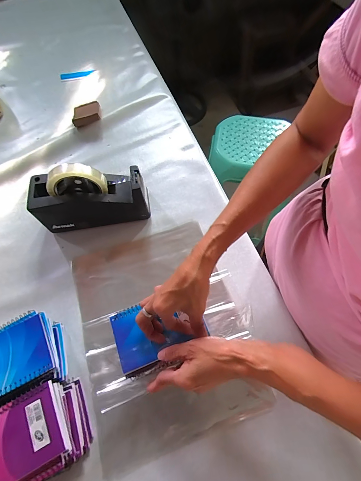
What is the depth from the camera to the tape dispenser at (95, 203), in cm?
46.1
